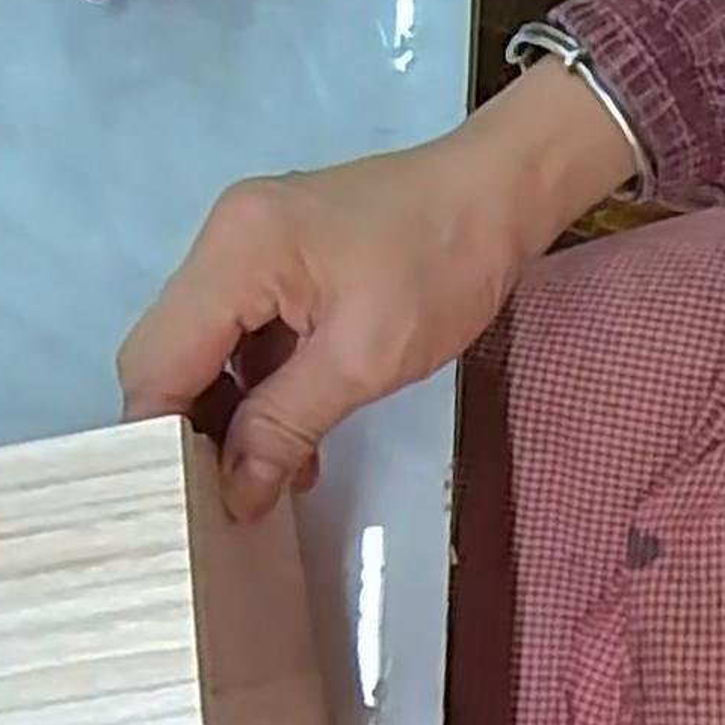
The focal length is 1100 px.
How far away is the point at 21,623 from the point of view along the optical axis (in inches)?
9.47

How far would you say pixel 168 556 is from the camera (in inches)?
9.42

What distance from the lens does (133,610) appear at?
237 mm

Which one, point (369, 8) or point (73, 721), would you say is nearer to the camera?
point (73, 721)

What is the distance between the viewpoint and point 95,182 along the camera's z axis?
15.19 inches

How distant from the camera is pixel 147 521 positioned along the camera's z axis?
0.242m

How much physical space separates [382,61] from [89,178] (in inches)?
4.22

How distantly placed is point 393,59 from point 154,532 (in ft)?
0.692

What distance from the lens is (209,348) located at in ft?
0.879

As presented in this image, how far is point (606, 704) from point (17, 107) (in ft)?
1.032

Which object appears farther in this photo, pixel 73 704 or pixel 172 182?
pixel 172 182

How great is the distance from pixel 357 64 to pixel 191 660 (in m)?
0.227

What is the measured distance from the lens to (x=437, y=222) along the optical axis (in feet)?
0.863

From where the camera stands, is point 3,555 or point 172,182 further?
point 172,182

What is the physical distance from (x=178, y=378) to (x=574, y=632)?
0.815ft

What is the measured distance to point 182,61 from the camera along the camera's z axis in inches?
15.42

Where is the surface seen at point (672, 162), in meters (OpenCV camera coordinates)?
(0.081, -0.052, 0.276)

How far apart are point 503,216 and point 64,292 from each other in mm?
173

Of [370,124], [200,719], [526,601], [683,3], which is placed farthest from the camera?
[526,601]

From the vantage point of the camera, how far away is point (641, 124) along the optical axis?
10.54 inches

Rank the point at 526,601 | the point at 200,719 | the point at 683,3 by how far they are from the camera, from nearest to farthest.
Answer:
the point at 200,719 → the point at 683,3 → the point at 526,601

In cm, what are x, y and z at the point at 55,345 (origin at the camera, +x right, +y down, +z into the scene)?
(-9.8, -0.7, 37.8)

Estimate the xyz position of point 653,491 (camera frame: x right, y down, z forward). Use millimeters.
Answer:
(113, 50, 424)
